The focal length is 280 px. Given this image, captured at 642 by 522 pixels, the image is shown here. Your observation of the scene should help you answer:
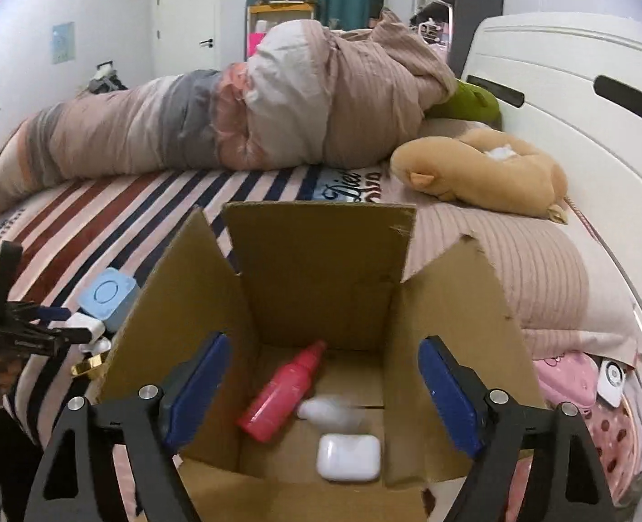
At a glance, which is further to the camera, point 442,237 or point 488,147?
point 488,147

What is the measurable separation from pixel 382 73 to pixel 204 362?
56.4cm

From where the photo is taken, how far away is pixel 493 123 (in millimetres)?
672

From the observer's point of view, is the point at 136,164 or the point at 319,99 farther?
the point at 136,164

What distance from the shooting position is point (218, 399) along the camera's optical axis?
18.1 cm

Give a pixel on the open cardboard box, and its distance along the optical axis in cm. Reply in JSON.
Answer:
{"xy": [321, 253], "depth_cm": 20.0}

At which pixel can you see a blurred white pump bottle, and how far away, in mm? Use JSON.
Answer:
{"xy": [330, 410], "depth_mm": 223}

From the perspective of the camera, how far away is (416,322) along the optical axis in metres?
0.178

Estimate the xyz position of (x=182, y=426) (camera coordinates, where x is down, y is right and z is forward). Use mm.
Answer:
(47, -39, 62)

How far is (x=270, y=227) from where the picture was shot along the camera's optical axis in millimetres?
186

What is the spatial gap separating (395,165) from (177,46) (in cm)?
344.5

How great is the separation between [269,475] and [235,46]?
3365 mm

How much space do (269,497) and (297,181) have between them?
56.7 cm

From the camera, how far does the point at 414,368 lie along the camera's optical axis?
0.551ft

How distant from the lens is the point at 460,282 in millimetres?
159

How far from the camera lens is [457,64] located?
0.992m

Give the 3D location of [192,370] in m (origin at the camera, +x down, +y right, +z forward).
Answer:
(0.036, -0.042, 0.079)

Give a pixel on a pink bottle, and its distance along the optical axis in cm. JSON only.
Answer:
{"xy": [282, 396], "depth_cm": 22.4}

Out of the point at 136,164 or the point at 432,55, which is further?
the point at 136,164

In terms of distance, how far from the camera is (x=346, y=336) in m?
0.265

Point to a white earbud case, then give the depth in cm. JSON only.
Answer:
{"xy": [348, 457], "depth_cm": 18.8}

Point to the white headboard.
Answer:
[571,104]

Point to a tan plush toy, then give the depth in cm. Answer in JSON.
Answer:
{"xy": [484, 176], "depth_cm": 34.5}
